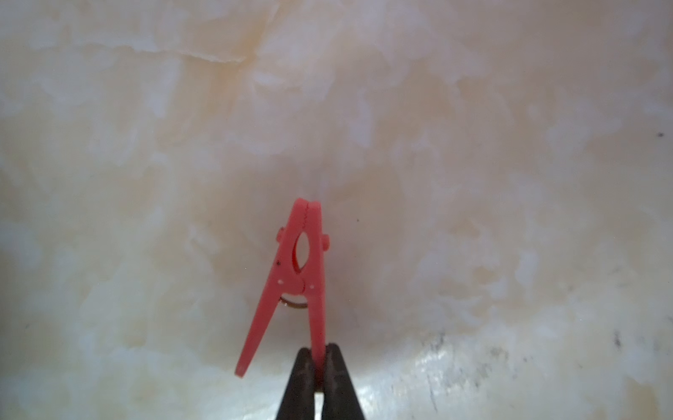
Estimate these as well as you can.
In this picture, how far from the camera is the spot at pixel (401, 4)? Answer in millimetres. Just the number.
119
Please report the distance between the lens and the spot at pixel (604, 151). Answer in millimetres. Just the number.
120
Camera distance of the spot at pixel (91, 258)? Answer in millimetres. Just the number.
116
